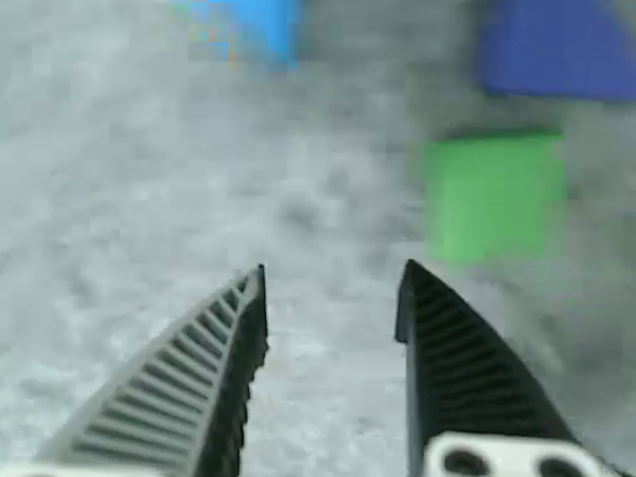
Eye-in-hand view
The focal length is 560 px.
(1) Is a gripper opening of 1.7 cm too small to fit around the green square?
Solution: yes
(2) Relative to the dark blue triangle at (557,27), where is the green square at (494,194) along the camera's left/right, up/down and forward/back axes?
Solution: left by 1.0 cm, down by 4.0 cm, forward by 1.6 cm
